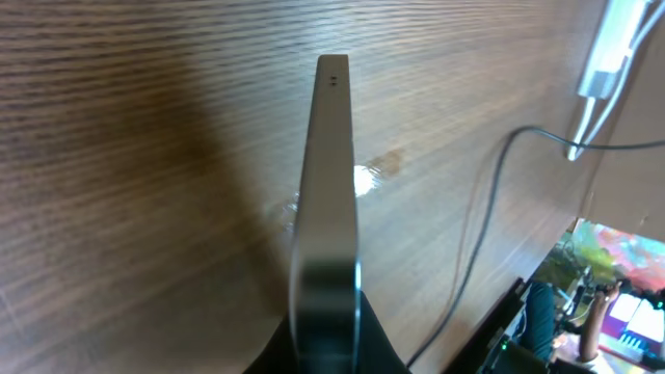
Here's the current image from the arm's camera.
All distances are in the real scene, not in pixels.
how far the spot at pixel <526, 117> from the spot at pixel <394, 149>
Roughly 0.193 metres
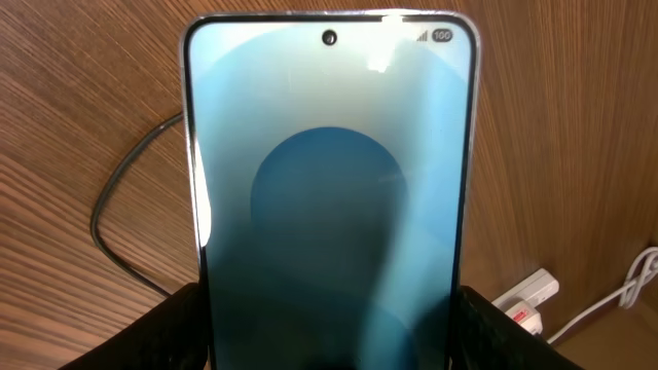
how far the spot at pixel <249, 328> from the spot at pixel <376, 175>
Roughly 0.052 metres
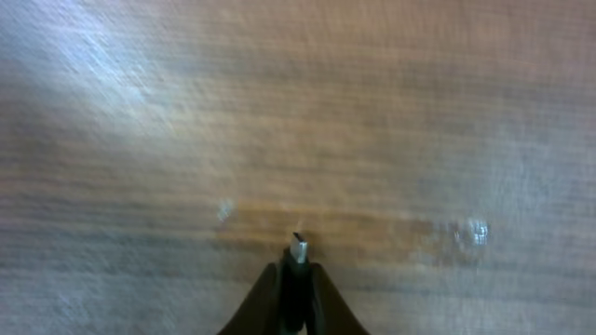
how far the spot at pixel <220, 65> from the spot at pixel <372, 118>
Roughly 0.050 metres
